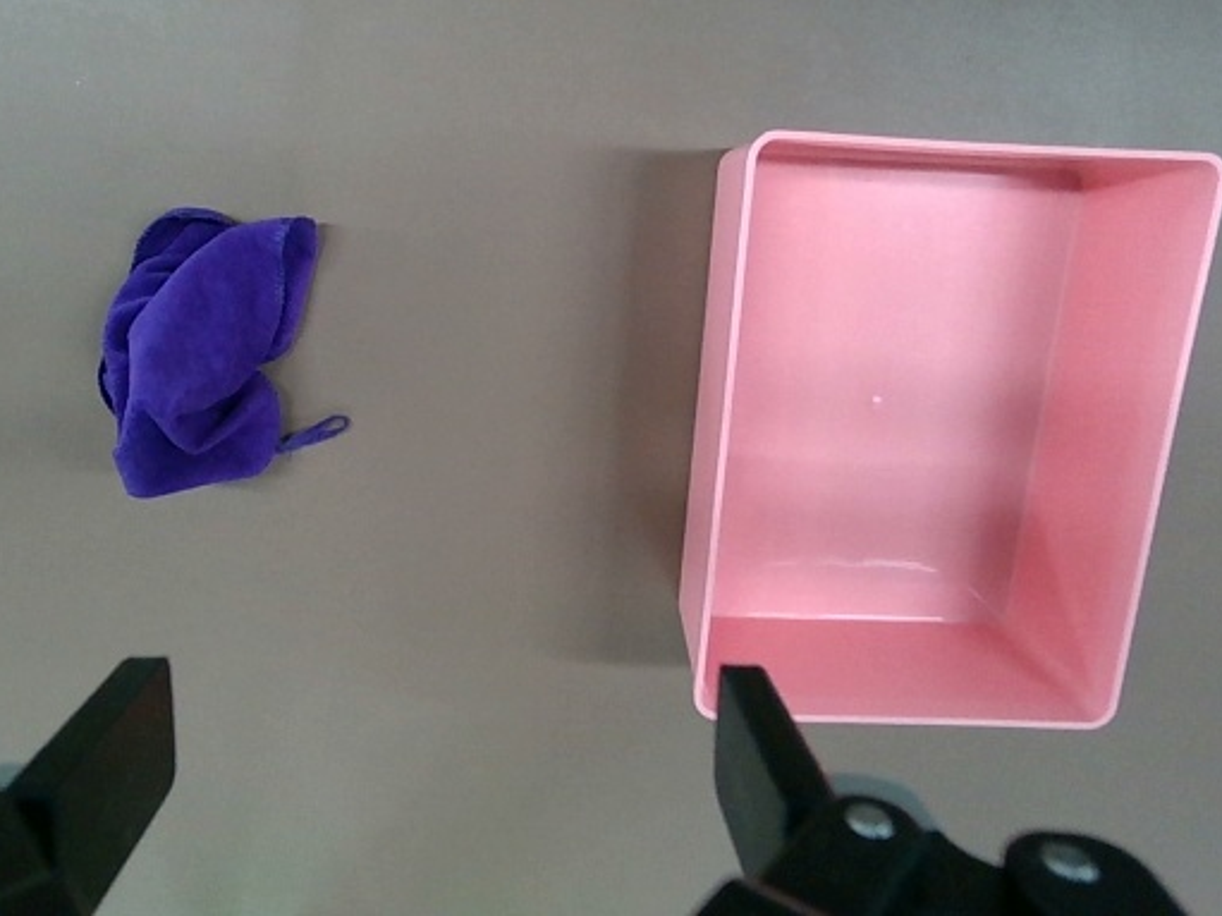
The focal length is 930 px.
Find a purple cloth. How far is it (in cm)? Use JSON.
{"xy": [209, 304], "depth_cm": 50.8}
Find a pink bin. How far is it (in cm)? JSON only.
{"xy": [952, 324], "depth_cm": 56.6}
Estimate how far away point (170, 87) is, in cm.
53.3
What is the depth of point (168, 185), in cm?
54.5
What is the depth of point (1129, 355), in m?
0.507
